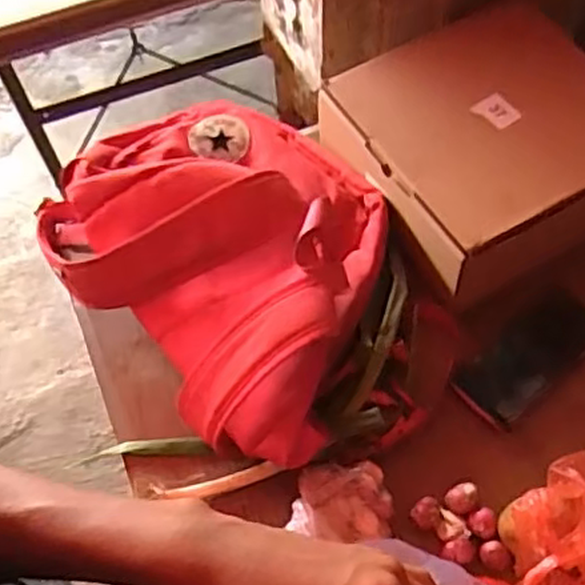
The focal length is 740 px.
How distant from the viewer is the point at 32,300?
1665 millimetres

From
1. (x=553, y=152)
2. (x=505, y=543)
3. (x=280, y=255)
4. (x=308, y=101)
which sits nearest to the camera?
(x=505, y=543)

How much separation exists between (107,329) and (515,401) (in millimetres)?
428

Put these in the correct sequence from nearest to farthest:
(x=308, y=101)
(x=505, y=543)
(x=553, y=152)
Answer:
(x=505, y=543), (x=553, y=152), (x=308, y=101)

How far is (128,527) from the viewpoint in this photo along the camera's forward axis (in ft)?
1.067

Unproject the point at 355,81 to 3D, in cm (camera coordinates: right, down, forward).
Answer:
(6.7, -21.7, 82.8)

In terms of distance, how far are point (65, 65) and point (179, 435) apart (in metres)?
1.588

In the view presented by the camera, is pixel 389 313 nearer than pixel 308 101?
Yes

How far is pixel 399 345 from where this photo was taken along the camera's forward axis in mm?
725

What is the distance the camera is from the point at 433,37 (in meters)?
0.830

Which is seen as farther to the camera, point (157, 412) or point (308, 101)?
point (308, 101)

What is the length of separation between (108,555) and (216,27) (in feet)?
6.637

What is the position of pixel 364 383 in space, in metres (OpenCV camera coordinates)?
(0.069, 0.089, 0.711)

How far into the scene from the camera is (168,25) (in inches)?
81.44

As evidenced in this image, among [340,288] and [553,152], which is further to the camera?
[553,152]

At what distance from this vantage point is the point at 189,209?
690 mm

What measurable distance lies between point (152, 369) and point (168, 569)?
18.42 inches

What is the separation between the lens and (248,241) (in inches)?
27.55

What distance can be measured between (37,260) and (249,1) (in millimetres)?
929

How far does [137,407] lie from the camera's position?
75.6 cm

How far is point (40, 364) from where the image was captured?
1587 mm

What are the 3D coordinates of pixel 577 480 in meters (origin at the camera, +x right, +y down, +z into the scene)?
(0.245, 0.161, 0.614)

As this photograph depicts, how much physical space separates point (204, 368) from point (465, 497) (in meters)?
0.266
